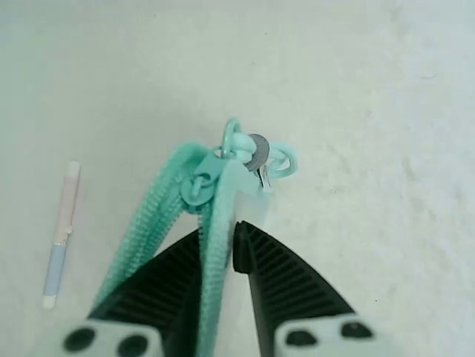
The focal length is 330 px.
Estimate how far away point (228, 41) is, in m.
0.293
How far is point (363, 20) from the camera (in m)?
0.274
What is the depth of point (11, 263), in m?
0.320
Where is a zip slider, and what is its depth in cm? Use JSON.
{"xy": [198, 189], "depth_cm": 13.0}
